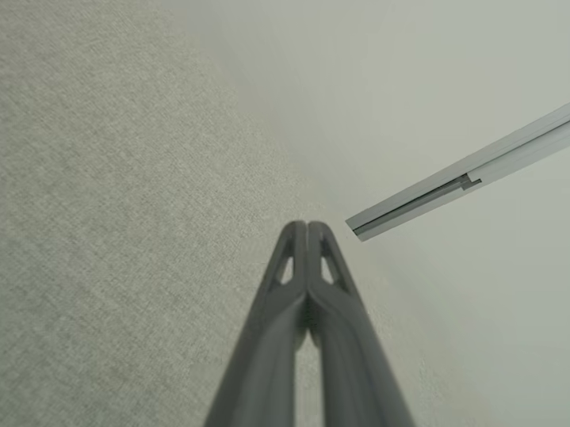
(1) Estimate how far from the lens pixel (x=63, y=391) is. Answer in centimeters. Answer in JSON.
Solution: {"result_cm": 14.6}
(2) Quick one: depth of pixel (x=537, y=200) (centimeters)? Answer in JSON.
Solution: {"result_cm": 67.3}
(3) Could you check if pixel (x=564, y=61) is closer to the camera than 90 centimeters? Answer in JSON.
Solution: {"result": true}
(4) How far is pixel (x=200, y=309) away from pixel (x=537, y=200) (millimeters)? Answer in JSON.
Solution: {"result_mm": 690}
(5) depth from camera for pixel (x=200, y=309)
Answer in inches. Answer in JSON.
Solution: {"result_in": 8.3}
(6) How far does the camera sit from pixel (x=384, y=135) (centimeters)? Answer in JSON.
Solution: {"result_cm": 68.8}
